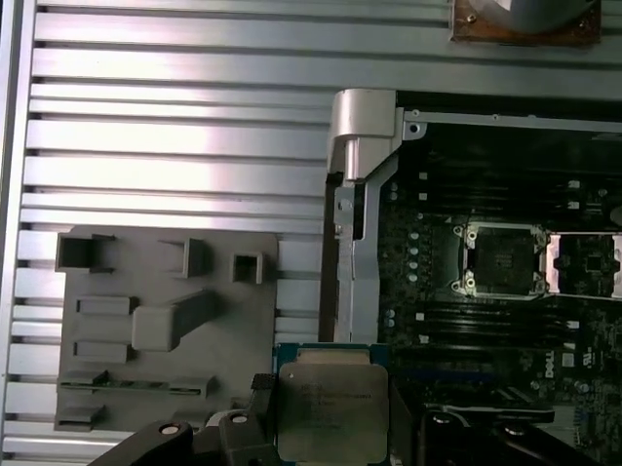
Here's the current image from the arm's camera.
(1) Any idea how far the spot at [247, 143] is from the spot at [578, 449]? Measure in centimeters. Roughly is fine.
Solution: roughly 45 centimeters
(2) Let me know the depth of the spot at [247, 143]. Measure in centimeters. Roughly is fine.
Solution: roughly 41 centimeters
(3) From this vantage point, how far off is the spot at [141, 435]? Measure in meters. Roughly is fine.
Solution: roughly 0.10 meters
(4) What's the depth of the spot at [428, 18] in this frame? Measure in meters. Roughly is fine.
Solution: roughly 0.42 meters
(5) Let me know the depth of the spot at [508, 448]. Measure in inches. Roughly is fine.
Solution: roughly 4 inches
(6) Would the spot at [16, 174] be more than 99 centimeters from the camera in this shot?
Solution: nope
